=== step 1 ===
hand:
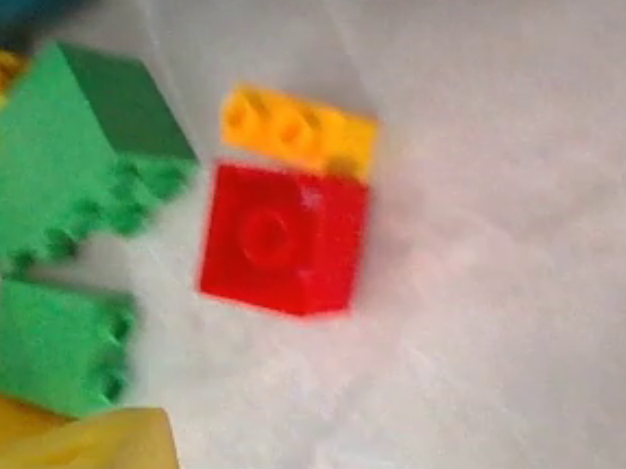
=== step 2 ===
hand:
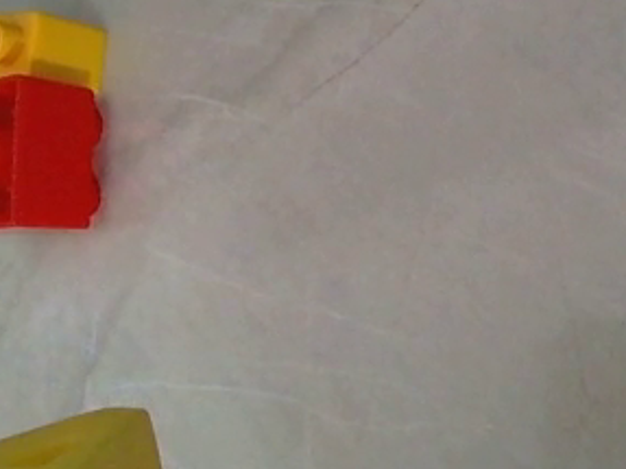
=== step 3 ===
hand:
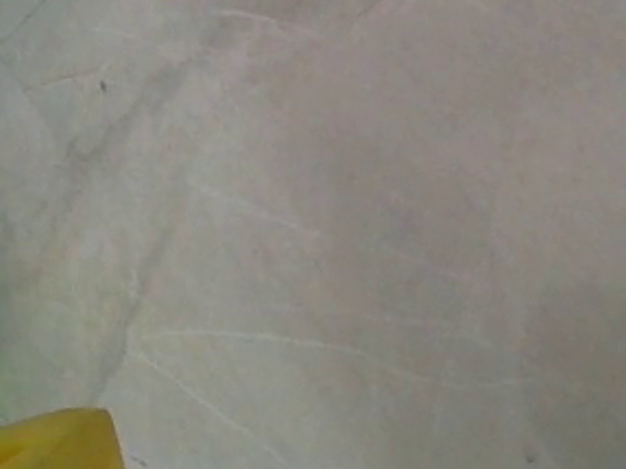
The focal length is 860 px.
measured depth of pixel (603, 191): 117 mm
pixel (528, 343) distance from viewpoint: 126 mm
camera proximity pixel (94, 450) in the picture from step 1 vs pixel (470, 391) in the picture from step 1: pixel (94, 450) in the picture from step 1
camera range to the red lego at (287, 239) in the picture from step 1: 196 mm
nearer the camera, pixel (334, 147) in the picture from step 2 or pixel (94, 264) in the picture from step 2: pixel (334, 147) in the picture from step 2
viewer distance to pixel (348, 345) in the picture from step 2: 160 mm
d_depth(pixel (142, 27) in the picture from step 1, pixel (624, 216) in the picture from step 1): 76 mm
